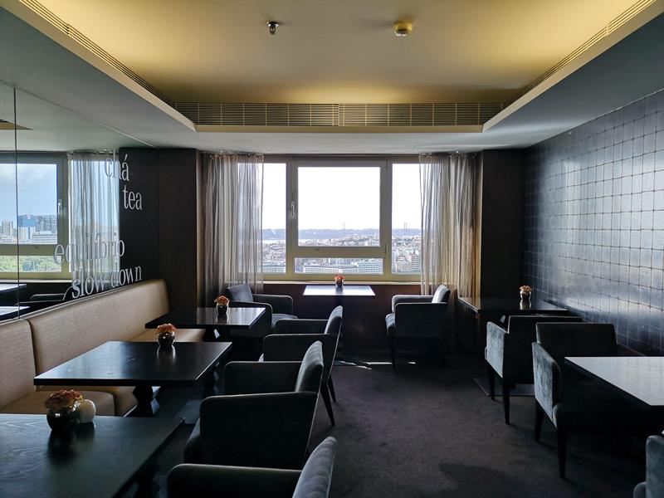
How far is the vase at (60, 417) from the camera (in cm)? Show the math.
Edge pixels: (46, 418), (79, 419)
Physical size ≈ 11.2 cm
Size in pixels = √((79 - 46)² + (419 - 418)²) = 33 px
Focal length ≈ 520 px
Depth = focal length · physical size / size in pixels = 520 · 11.2 / 33 = 176.5 cm
